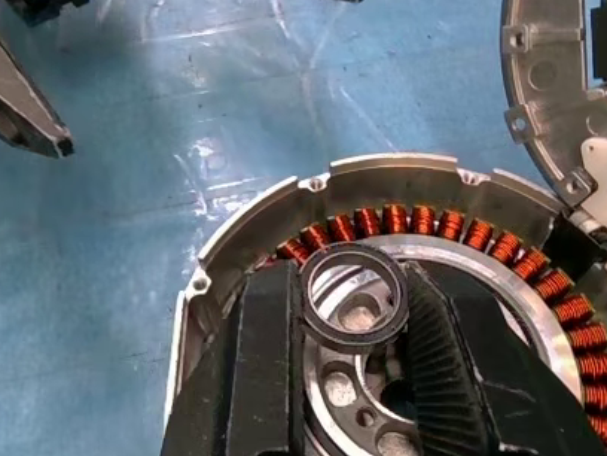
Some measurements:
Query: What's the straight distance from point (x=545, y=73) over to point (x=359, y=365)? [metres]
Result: Approximately 0.069 metres.
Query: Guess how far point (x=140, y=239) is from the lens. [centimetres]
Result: 16.9 centimetres or so.
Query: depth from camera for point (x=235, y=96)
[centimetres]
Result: 19.8 centimetres from the camera.
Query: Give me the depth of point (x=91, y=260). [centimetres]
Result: It's about 16.5 centimetres away.
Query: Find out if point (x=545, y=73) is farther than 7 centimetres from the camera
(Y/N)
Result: Y.
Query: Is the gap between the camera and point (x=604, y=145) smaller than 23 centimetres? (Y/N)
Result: Y.
